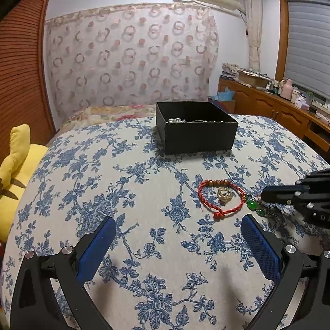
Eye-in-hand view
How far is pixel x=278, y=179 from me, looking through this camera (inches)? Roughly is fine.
About 8 inches
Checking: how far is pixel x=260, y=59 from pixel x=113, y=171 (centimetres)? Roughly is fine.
About 244 centimetres
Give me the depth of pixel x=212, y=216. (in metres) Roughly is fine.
About 0.16 metres
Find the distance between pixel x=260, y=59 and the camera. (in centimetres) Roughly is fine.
About 152 centimetres
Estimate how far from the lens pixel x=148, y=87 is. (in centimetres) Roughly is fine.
About 193 centimetres
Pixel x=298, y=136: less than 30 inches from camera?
No
